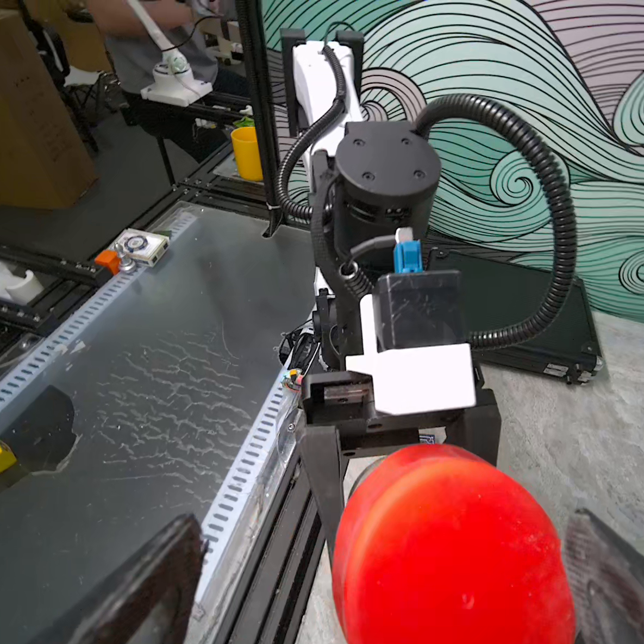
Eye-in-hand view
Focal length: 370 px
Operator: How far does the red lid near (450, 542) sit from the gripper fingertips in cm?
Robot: 1.9
